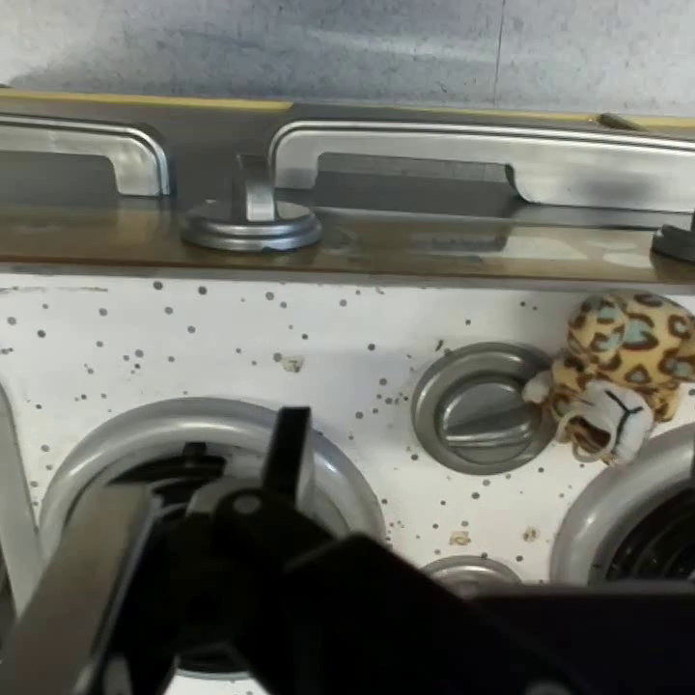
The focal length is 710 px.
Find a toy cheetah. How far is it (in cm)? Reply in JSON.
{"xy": [643, 351], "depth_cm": 21.4}
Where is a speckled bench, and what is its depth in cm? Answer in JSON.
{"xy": [337, 337], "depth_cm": 24.4}
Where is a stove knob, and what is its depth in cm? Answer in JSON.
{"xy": [481, 421], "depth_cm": 25.2}
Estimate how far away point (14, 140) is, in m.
0.34
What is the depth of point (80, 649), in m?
0.08
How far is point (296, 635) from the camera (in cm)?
9.1
